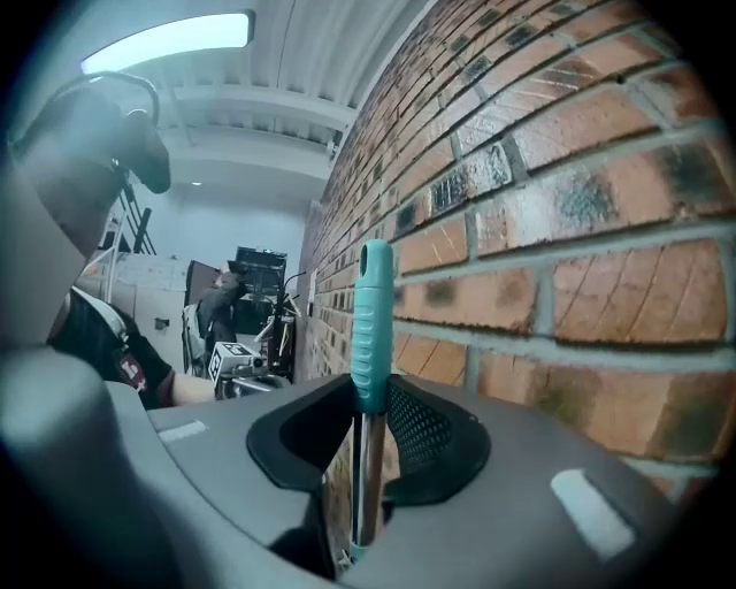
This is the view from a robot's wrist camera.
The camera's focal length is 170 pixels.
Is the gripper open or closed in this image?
The gripper appears to be closed around the tool.

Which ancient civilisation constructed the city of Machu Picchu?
The Inca civilisation

Which one is more distant from the lens: the spot at pixel (518, 339) or the spot at pixel (330, 284)? Return JSON.
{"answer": "spot at pixel (330, 284)"}

Checking: how far is the teal grip seen at (372, 310) from the spot at pixel (459, 208)? Report lengths in mm. Return JSON.
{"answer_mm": 141}

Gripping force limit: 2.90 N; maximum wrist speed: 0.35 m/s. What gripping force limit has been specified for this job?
2.90 N

How far back from the lens is the teal grip seen at (372, 310)? Report lengths in mm. Return JSON.
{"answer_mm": 105}

What depth would a depth sensor at the camera report for the spot at pixel (434, 138)? Report lengths in mm. Return JSON.
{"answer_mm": 189}

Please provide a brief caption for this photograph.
Gripper and teal-handled tool beside a brick wall

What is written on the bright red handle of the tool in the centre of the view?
The handle is teal, not red, and no writing is visible on it.

